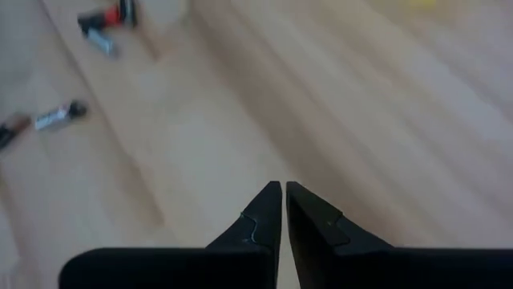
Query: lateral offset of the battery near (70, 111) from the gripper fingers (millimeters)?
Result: 198 mm left.
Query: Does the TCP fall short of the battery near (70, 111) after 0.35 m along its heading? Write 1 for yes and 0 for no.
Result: 0
